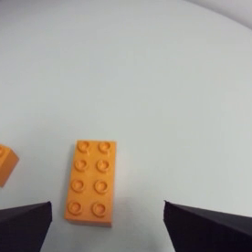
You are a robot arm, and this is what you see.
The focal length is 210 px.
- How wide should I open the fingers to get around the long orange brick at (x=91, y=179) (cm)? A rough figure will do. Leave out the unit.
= 3
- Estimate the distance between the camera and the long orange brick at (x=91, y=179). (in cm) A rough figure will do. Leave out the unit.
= 14
